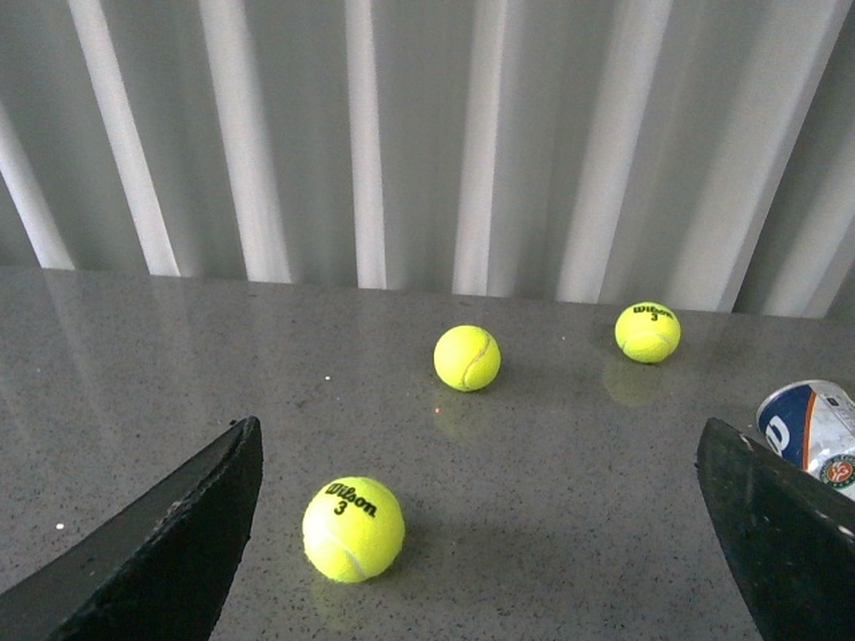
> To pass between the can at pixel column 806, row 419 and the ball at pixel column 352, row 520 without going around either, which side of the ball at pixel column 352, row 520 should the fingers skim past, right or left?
right
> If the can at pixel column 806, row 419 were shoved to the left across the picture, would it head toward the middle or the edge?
the middle
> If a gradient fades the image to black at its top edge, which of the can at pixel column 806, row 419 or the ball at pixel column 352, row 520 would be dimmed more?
the can
